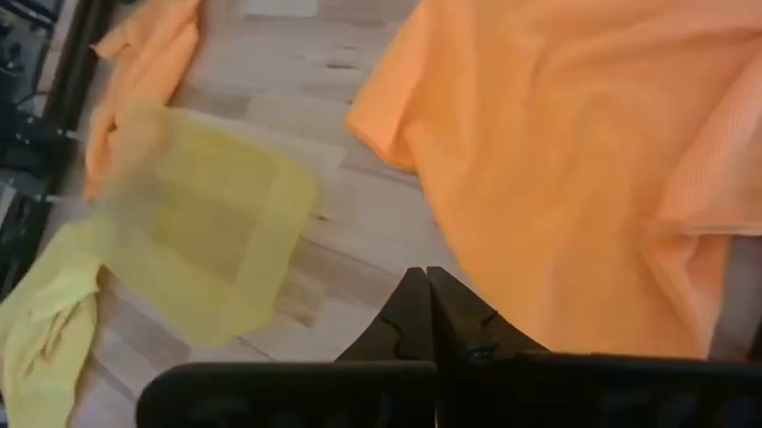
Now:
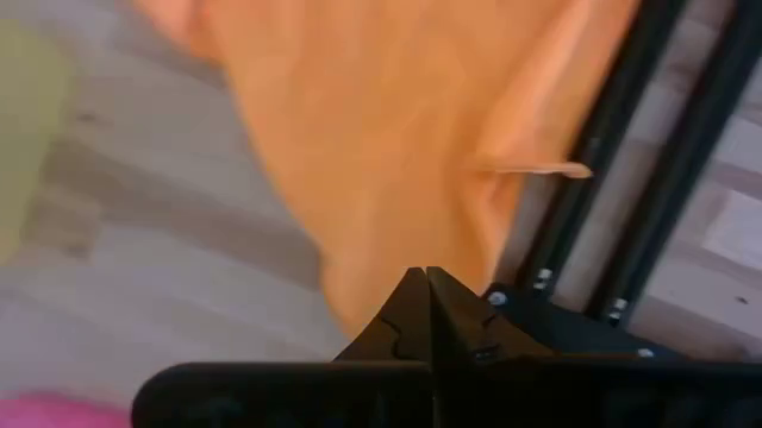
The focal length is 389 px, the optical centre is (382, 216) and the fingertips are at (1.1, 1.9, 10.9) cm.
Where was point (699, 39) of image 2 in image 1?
out of view
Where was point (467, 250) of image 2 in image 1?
[669, 322]
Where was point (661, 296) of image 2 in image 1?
out of view
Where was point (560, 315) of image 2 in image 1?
out of view
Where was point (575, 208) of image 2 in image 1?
out of view
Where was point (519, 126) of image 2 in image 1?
[708, 183]
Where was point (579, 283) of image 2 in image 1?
out of view
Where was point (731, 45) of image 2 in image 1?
out of view
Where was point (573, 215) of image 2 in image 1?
out of view
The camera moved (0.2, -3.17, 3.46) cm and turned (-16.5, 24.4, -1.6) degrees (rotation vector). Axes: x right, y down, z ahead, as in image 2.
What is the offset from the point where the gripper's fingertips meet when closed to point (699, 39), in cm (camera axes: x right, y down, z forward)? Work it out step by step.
In image 1: out of view, so can't triangulate
Depth ≈ 24.1 cm
Right of the camera ≈ 19.9 cm
Down from the camera ≈ -11.1 cm
Offset = (right, down, depth) - fingertips = (19.9, -11.1, 24.1) - (1.1, 1.9, 10.9) = (18.8, -13.0, 13.2) cm
Would closing now pinch that exact spot? no
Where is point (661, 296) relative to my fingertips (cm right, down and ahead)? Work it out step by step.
In image 1: out of view, so can't triangulate
Depth ≈ 26.5 cm
Right of the camera ≈ 19.2 cm
Down from the camera ≈ 5.5 cm
Offset = (right, down, depth) - fingertips = (19.2, 5.5, 26.5) - (1.1, 1.9, 10.9) = (18.1, 3.6, 15.6) cm
Would closing now pinch that exact spot? no
